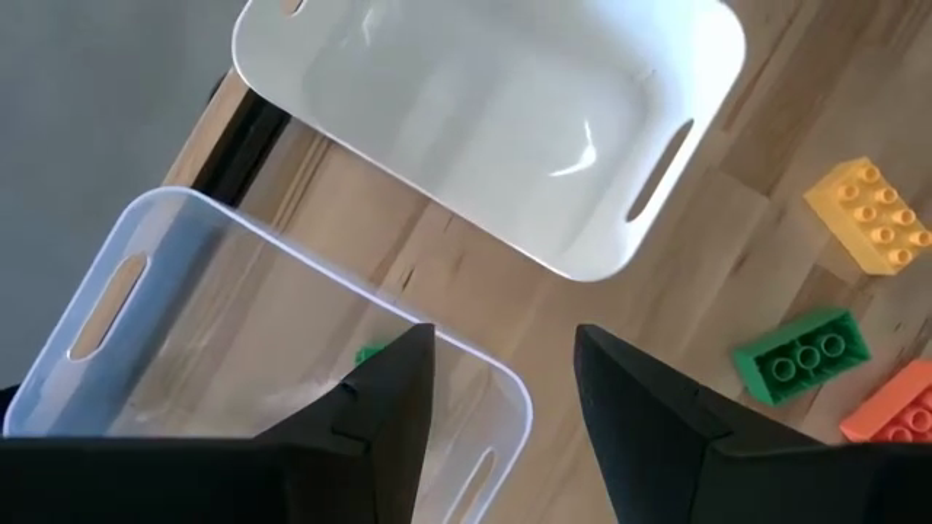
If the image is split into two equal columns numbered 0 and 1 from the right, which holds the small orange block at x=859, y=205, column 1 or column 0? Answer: column 0
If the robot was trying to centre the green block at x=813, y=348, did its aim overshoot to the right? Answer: no
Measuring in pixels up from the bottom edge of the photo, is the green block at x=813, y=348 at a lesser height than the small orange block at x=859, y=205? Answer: yes
